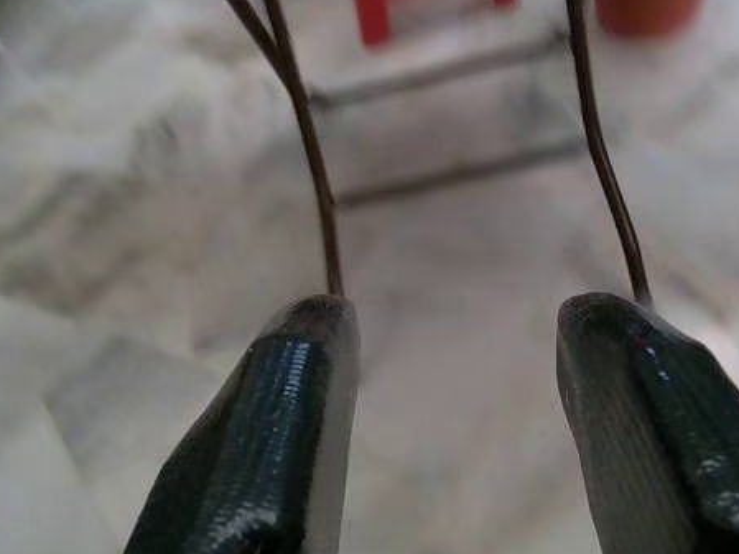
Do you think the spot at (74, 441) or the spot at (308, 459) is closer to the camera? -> the spot at (308, 459)
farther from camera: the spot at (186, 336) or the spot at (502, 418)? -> the spot at (186, 336)
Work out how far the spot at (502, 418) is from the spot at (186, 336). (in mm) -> approximately 523 millimeters
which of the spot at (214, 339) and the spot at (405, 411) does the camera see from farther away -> the spot at (214, 339)
